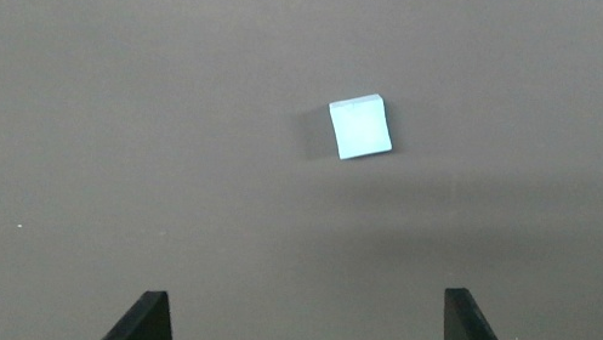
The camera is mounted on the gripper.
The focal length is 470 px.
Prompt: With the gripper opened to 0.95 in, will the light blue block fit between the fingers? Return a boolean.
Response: False

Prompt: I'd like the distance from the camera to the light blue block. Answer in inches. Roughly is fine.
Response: About 21 in.

